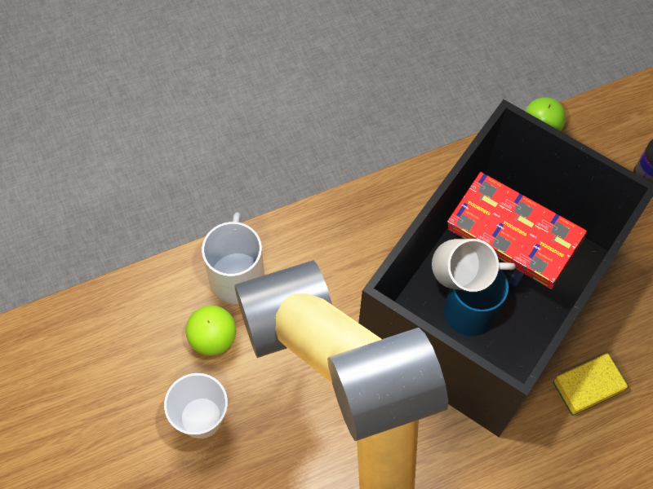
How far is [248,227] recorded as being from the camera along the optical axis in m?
1.528

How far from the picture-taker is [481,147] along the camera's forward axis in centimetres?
149.9

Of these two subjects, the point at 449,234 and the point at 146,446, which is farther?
the point at 449,234

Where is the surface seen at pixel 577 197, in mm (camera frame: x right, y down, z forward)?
(394, -74, 1572)

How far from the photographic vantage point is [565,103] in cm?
176.5

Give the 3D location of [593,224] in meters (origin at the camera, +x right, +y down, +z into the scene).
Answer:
(0.428, -0.032, 1.604)

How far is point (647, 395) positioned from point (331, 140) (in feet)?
4.447

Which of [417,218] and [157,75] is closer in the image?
[417,218]

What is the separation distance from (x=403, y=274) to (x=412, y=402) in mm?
713

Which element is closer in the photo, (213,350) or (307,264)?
(307,264)

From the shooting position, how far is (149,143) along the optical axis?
2.690 meters

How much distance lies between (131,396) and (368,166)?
1.285 metres

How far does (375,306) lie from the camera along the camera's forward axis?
1.392 meters

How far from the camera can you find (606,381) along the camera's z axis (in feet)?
4.980

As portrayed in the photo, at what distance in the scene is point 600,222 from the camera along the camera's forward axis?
158.7 cm

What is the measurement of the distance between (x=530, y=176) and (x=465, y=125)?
1.139 meters

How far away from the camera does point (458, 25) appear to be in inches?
112.84

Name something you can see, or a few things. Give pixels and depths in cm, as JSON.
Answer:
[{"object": "cup", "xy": [196, 405], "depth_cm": 152.2}]
